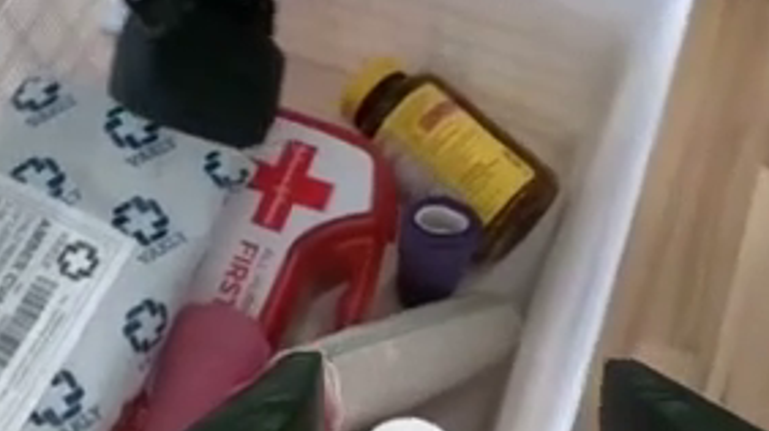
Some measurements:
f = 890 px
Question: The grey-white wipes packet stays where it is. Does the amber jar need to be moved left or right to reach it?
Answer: Left

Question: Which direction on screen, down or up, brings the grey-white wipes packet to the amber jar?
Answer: Up

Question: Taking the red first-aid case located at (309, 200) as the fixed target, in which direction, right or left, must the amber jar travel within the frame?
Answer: Left

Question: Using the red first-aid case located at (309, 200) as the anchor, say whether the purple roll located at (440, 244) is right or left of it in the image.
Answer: Right

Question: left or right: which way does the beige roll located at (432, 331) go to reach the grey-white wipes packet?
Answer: Left

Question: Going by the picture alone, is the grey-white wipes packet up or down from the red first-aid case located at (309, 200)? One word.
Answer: Down

